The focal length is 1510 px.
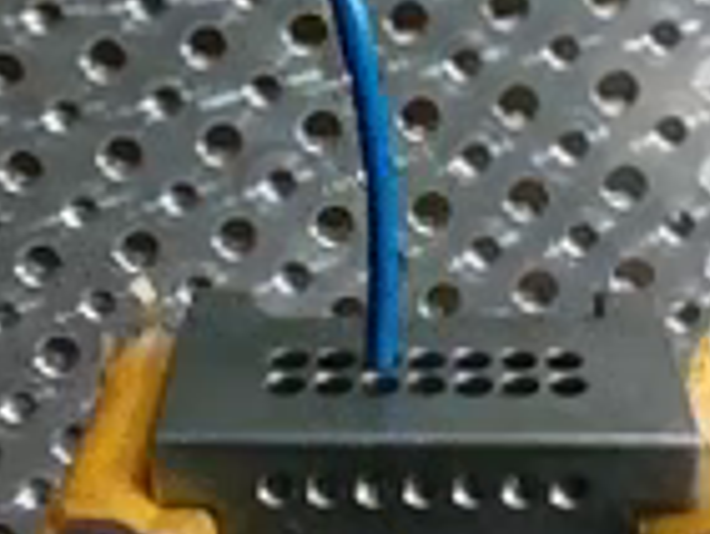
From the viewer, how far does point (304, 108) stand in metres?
0.30

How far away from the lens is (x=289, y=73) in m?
0.30

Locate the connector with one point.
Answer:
(425, 415)

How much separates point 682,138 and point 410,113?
0.182 feet

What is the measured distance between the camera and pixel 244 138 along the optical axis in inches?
11.89

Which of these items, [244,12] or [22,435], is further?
[22,435]

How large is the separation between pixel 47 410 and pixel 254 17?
0.306ft

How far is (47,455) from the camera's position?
1.059 feet

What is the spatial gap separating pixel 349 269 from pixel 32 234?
64mm

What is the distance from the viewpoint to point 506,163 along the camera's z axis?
0.30 metres

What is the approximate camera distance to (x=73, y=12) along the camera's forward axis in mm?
293

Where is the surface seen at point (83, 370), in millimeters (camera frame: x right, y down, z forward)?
(-56, 21, 317)

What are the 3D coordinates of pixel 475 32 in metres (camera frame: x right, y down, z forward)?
(0.024, -0.046, 0.296)

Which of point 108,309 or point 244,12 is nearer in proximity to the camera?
point 244,12

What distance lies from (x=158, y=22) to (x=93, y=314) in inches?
2.46

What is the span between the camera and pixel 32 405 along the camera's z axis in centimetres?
32.2

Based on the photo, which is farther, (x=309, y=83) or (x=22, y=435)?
(x=22, y=435)

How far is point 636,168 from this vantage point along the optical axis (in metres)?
0.31
